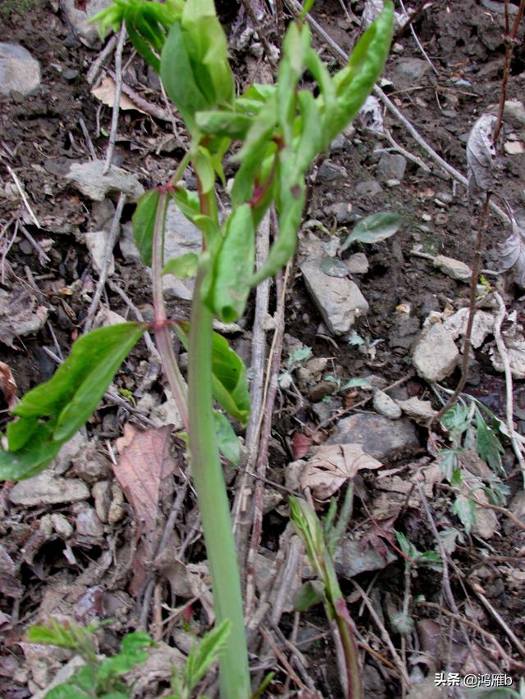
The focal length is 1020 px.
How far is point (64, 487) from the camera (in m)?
0.553
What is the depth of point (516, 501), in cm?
58.4
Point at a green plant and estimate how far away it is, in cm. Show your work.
Pixel: (327, 578)
Edge pixels: (304, 501), (352, 697)
Span in pixels = sqrt((352 - 304)^2 + (697 - 501)^2) = 202 px
True span: about 9.6 cm
Depth = focal length * true span / span in pixels = 1020 * 9.6 / 202 = 48.5 cm
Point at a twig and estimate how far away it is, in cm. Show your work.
Pixel: (471, 311)
Edge pixels: (438, 421), (489, 193)
Span in pixels = sqrt((489 - 438)^2 + (421 - 193)^2) = 234 px
True span: about 13.2 cm
Depth = focal length * true span / span in pixels = 1020 * 13.2 / 234 = 57.5 cm
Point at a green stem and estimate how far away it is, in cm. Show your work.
Pixel: (214, 501)
Edge pixels: (201, 269), (237, 698)
Span in pixels = sqrt((237 - 201)^2 + (698 - 269)^2) = 431 px
True span: about 18.1 cm
Depth = focal length * true span / span in pixels = 1020 * 18.1 / 431 = 42.8 cm
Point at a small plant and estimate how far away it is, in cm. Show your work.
Pixel: (94, 665)
Edge pixels: (29, 639), (129, 670)
Span in pixels = sqrt((129 - 29)^2 + (670 - 639)^2) = 105 px
True span: about 4.3 cm
Depth = focal length * true span / span in pixels = 1020 * 4.3 / 105 = 41.8 cm
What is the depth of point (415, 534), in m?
0.554
